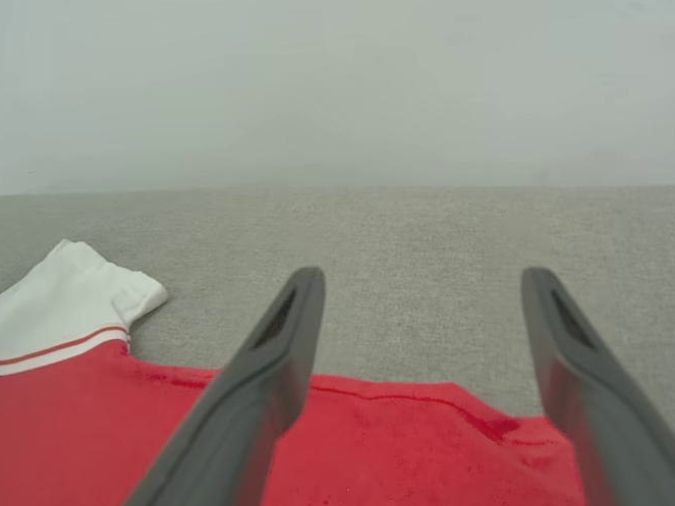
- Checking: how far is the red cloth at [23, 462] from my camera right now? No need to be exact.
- Somewhere near 258 millimeters.
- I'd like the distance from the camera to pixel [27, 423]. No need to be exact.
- Close to 278 millimeters.
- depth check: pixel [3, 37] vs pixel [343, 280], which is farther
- Pixel [3, 37] is further.
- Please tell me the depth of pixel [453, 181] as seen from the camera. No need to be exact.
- 612 millimeters or so.
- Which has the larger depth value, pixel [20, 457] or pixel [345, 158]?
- Pixel [345, 158], it's more distant.
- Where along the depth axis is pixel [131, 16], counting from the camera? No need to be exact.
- Estimated at 628 millimeters.
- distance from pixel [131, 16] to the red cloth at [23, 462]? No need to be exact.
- I'd say 540 millimeters.
